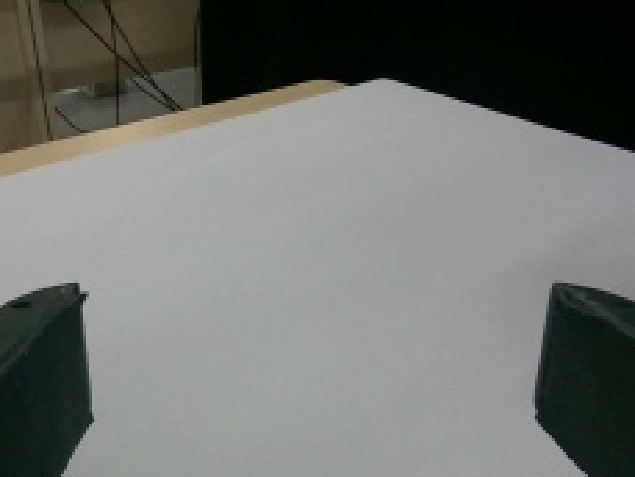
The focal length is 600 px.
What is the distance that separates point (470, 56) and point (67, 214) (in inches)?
34.21

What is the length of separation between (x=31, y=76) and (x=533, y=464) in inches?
63.96

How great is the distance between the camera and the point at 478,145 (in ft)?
1.828

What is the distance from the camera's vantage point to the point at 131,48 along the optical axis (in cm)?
168.8

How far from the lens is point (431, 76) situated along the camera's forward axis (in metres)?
1.172

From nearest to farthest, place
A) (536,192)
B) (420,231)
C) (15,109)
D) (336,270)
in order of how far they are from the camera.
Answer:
1. (336,270)
2. (420,231)
3. (536,192)
4. (15,109)

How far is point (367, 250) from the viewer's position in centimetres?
38.8

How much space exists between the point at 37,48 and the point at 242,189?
1323mm

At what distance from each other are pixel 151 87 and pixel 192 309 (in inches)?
62.43

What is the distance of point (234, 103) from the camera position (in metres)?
0.657

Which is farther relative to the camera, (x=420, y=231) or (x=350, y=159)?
(x=350, y=159)

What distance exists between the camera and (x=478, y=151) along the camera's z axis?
1.778 ft

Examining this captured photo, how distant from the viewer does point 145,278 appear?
346mm

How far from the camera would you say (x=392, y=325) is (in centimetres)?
32.0

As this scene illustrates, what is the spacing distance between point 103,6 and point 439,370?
1594 millimetres

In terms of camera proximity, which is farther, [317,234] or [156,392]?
[317,234]

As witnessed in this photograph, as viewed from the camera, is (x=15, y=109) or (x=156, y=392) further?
(x=15, y=109)

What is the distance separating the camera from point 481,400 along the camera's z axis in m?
0.276

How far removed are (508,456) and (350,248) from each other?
0.567ft

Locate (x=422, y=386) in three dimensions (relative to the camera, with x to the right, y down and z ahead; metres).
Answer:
(0.048, 0.069, 0.281)

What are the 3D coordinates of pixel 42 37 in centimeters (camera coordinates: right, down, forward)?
(-70.2, -51.5, 151.1)

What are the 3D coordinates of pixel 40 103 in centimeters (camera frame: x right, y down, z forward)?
(-74.4, -36.1, 157.5)

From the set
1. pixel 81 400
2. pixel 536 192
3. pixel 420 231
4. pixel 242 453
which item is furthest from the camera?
pixel 536 192
